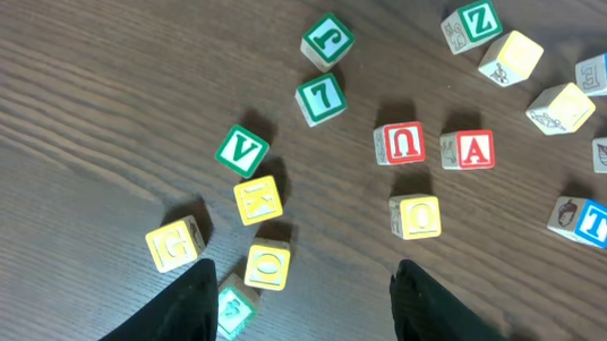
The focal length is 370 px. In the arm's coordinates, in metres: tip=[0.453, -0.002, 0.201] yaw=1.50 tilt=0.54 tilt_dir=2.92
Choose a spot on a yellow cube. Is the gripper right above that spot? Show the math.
Yellow cube: pixel (256, 192)
Where the gripper would land: (278, 215)
Gap right in the image ≈ -0.016 m
Gap up in the image ≈ 0.017 m
Image right, in the arm's axes = (cos(yaw), sin(yaw)) = (cos(1.50), sin(1.50)) = (0.071, 0.997)
Image up, in the arm's axes = (-sin(yaw), cos(yaw)) = (-0.997, 0.071)
Move = gap right · image right + gap up · image up = -0.016 · (0.071, 0.997) + 0.017 · (-0.997, 0.071) = (-0.018, -0.015) m
New position = tip + move = (0.453, -0.002) + (-0.018, -0.015) = (0.435, -0.017) m
Distance to move = √((-0.018)² + (-0.015)²) = 0.023 m
Lined up (within 0.02 m)? 0.023 ≥ 0.02, so no
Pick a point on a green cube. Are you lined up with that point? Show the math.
Green cube: pixel (244, 148)
Where the gripper would land: (278, 215)
Gap right in the image ≈ -0.025 m
Gap up in the image ≈ 0.048 m
Image right, in the arm's axes = (cos(yaw), sin(yaw)) = (cos(1.50), sin(1.50)) = (0.071, 0.997)
Image up, in the arm's axes = (-sin(yaw), cos(yaw)) = (-0.997, 0.071)
Move = gap right · image right + gap up · image up = -0.025 · (0.071, 0.997) + 0.048 · (-0.997, 0.071) = (-0.050, -0.022) m
New position = tip + move = (0.453, -0.002) + (-0.050, -0.022) = (0.403, -0.024) m
Distance to move = √((-0.050)² + (-0.022)²) = 0.055 m
Lined up (within 0.02 m)? 0.055 ≥ 0.02, so no
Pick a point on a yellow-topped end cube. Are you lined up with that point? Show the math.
Yellow-topped end cube: pixel (415, 207)
Where the gripper would land: (278, 215)
Gap right in the image ≈ 0.103 m
Gap up in the image ≈ 0.005 m
Image right, in the arm's axes = (cos(yaw), sin(yaw)) = (cos(1.50), sin(1.50)) = (0.071, 0.997)
Image up, in the arm's axes = (-sin(yaw), cos(yaw)) = (-0.997, 0.071)
Move = gap right · image right + gap up · image up = 0.103 · (0.071, 0.997) + 0.005 · (-0.997, 0.071) = (0.002, 0.103) m
New position = tip + move = (0.453, -0.002) + (0.002, 0.103) = (0.455, 0.101) m
Distance to move = √(0.002² + 0.103²) = 0.103 m
Lined up (within 0.02 m)? 0.103 ≥ 0.02, so no
